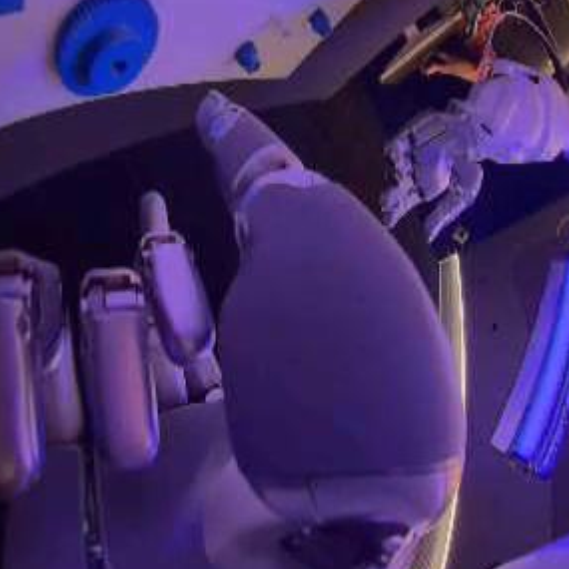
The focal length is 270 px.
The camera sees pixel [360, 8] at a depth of 289mm.
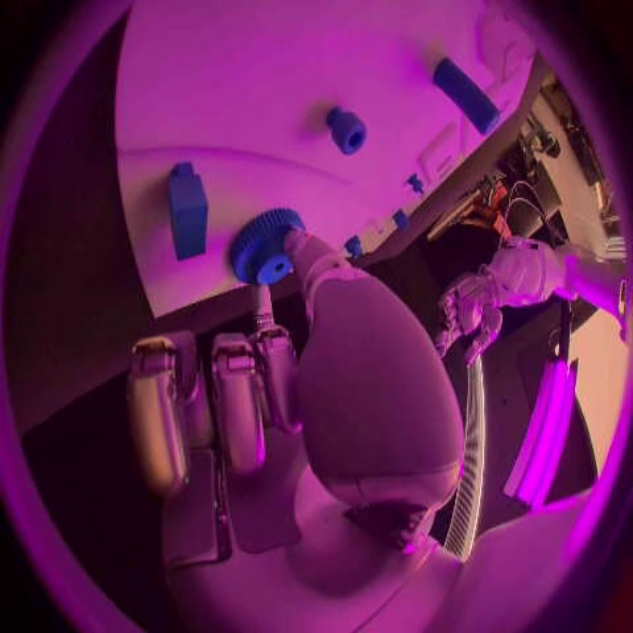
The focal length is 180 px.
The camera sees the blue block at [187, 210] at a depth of 45mm.
